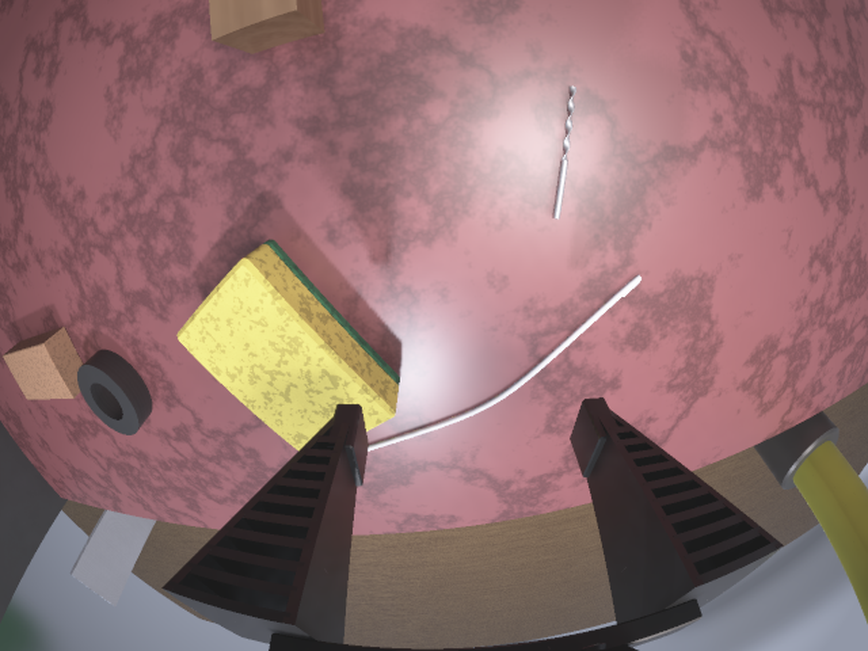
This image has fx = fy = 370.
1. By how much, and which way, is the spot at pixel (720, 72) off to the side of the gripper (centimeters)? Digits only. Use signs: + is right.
11.8
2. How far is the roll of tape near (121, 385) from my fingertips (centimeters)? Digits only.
21.4
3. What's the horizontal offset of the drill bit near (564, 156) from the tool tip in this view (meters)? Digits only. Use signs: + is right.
0.038
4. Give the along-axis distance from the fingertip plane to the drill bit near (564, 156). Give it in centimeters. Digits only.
5.9
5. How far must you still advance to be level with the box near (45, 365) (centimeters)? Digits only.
3.7
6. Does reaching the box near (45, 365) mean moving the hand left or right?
left
